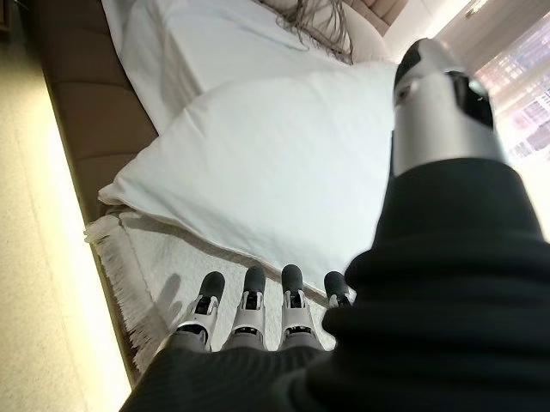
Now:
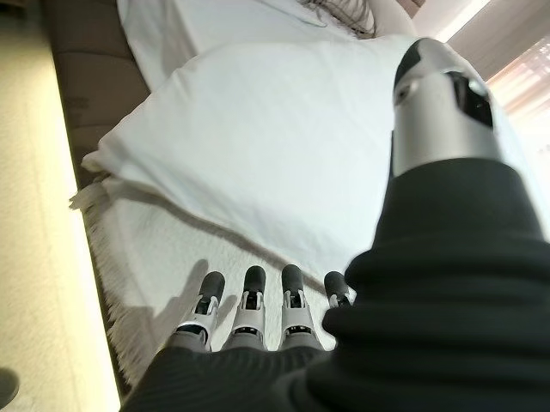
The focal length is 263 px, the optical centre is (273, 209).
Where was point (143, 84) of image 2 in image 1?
[144, 113]
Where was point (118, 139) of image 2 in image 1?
[136, 175]
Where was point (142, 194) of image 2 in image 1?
[159, 225]
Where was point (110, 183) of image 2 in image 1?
[128, 216]
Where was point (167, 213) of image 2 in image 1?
[183, 242]
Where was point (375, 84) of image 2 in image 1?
[360, 112]
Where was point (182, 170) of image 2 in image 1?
[202, 204]
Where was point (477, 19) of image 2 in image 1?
[440, 37]
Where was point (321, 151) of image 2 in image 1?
[322, 180]
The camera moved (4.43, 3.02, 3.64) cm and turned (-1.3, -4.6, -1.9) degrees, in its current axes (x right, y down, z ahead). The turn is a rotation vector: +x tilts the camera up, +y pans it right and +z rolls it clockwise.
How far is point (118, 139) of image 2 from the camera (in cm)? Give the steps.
Same point in image 1: (136, 175)
Lens distortion: small
Corrected for the turn = (136, 175) rotated by (1.3, 4.6, 1.9) degrees = (163, 166)
Disparity in x = 163 − 118 = 45 px
Pixels from centre = 163 − 273 = -110 px
Depth = (focal length × move right − pixels from centre × move ahead) / disparity = (263 × 4.43 − (-110) × 3.64) / 45 = (1165.09 − (-400.4)) / 45 = 1565.49 / 45 = 34.8 cm
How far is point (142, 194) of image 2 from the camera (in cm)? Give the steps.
Same point in image 1: (159, 225)
Lens distortion: small
Corrected for the turn = (159, 225) rotated by (1.3, 4.6, 1.9) degrees = (183, 215)
Disparity in x = 183 − 142 = 41 px
Pixels from centre = 183 − 273 = -90 px
Depth = (focal length × move right − pixels from centre × move ahead) / disparity = (263 × 4.43 − (-90) × 3.64) / 41 = (1165.09 − (-327.6)) / 41 = 1492.69 / 41 = 36.4 cm
